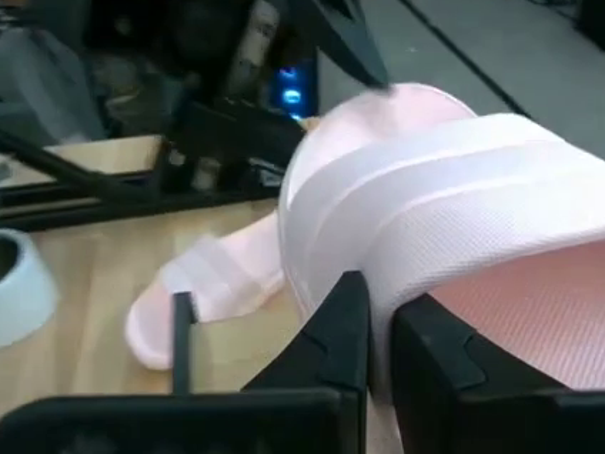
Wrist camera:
What is the distance between the camera and the point at (x=280, y=357) (cm)?
6.9
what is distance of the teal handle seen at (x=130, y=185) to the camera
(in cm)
not in this picture
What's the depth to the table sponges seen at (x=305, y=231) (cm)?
table sponges not visible
At what distance from the camera does the point at (x=604, y=50) appear (cm)?
291.8
